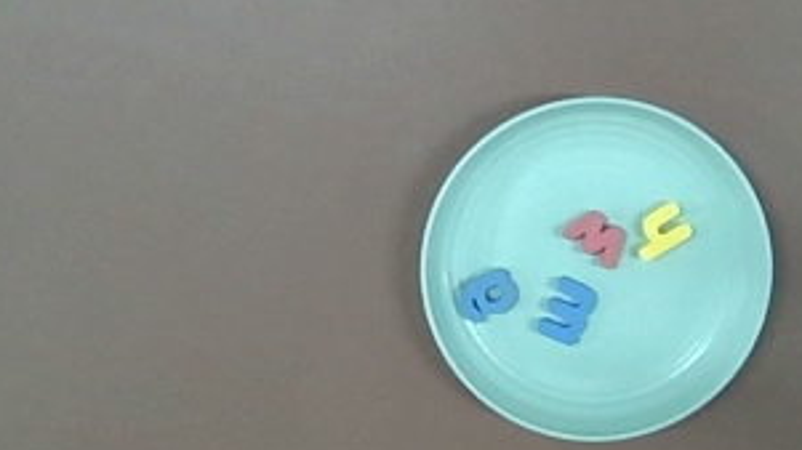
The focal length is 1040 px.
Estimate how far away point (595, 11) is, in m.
0.592
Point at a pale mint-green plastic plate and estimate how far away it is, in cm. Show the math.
Location: (672, 326)
Endpoints: (422, 268), (771, 268)
Span in pixels = 771 - 422 = 349 px
Real span ≈ 19.9 cm
Depth = focal length × real span / span in pixels = 1040 × 19.9 / 349 = 59.3 cm
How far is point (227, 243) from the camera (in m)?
0.617
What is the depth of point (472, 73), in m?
0.599
